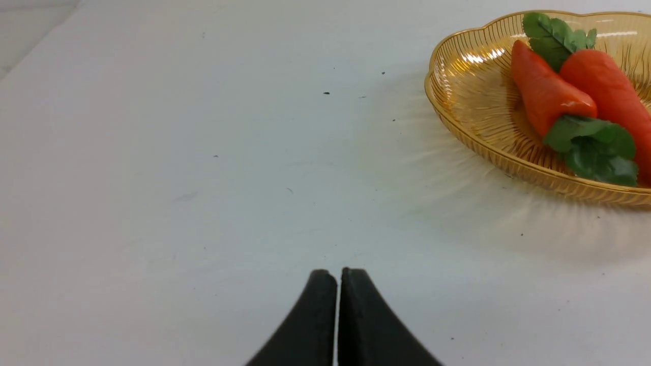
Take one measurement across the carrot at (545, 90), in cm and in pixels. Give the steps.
Actual size ≈ 3.6 cm
Edges: (527, 114), (558, 75)
Size in the image = √((558 − 527)² + (114 − 75)²) = 50 px
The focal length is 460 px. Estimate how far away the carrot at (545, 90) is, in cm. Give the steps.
Distance from the camera = focal length × actual size / size in the image = 460 × 3.6 / 50 = 33.1 cm
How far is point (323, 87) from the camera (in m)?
0.44
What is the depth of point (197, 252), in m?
0.29
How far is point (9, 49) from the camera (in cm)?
56.9
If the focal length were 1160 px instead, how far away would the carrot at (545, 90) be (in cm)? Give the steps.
Distance from the camera = focal length × actual size / size in the image = 1160 × 3.6 / 50 = 83.5 cm
